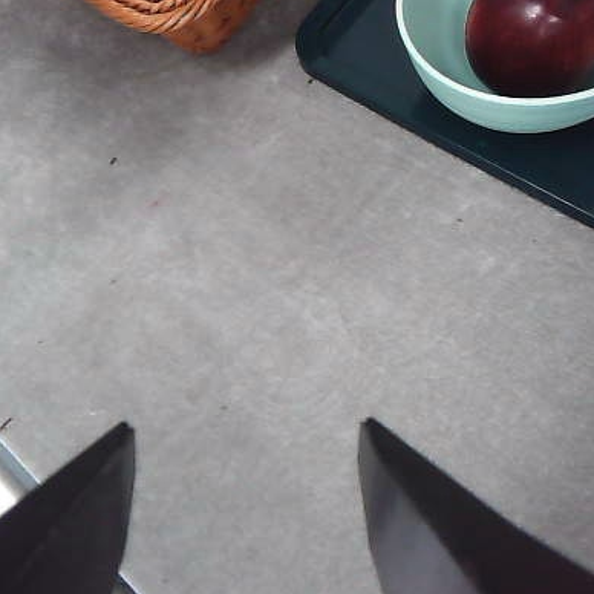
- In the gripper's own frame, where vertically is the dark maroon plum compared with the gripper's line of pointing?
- 6.7 centimetres up.
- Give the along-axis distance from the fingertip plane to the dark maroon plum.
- 21.2 centimetres.
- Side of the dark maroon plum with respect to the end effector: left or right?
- Right.
